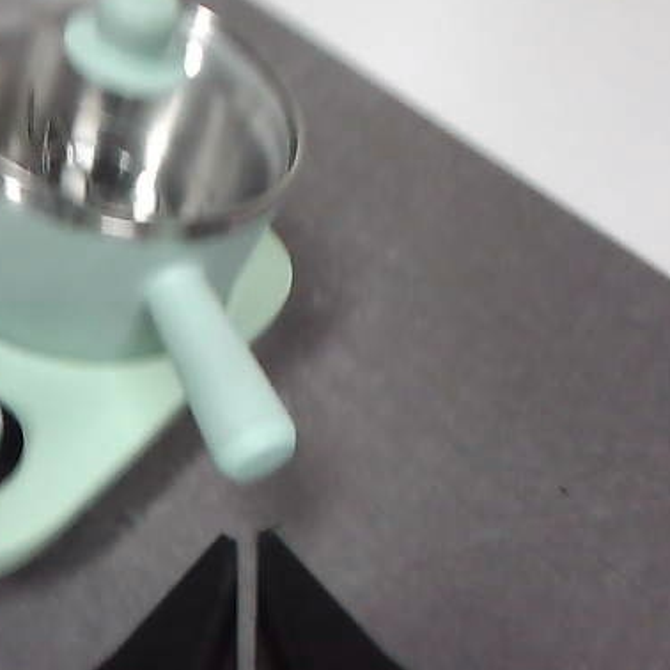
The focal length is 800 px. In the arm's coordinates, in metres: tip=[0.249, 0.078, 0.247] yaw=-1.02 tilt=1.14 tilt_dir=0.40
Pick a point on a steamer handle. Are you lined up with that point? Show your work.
Steamer handle: at (220, 373)
Spot straight below the gripper: below the picture
Gap right in the picture ≈ 0.024 m
Gap up in the picture ≈ 0.132 m
Picture right, in the arm's axes = (cos(yaw), sin(yaw)) = (cos(-1.02), sin(-1.02)) = (0.523, -0.852)
Picture up, in the arm's axes = (-sin(yaw), cos(yaw)) = (0.852, 0.523)
Move = gap right × picture right + gap up × picture up = 0.024 × (0.523, -0.852) + 0.132 × (0.852, 0.523) = (0.125, 0.049) m
Goal = tip + move = (0.249, 0.078) + (0.125, 0.049) = (0.374, 0.127) m
Distance to move = √(0.125² + 0.049²) = 0.134 m
Lined up (within 0.02 m)? 0.134 ≥ 0.02, so no
